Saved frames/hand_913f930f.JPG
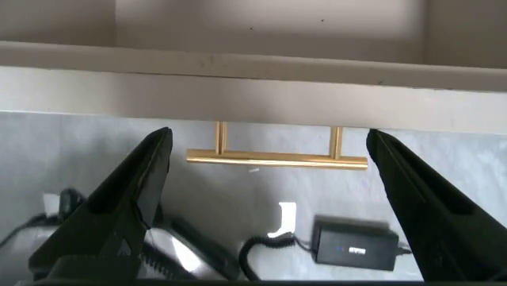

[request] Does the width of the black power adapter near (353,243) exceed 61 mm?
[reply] Yes
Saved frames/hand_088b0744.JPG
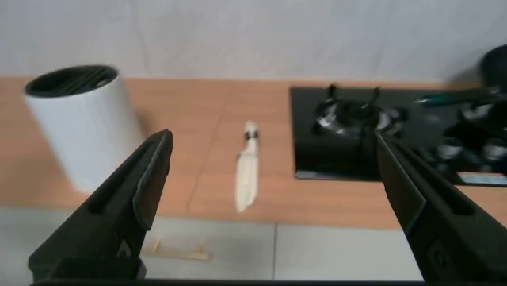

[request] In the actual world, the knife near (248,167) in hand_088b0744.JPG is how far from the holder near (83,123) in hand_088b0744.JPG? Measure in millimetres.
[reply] Measured in 3D, the distance from the knife near (248,167) in hand_088b0744.JPG to the holder near (83,123) in hand_088b0744.JPG is 285 mm.
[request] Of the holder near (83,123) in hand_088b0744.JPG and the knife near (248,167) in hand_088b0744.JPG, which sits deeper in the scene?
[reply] Ranking the holder near (83,123) in hand_088b0744.JPG and the knife near (248,167) in hand_088b0744.JPG by depth, the farther comes out as the knife.
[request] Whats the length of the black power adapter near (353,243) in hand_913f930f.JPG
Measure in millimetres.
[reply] Taking its longest dimension, the black power adapter near (353,243) in hand_913f930f.JPG measures about 244 mm.
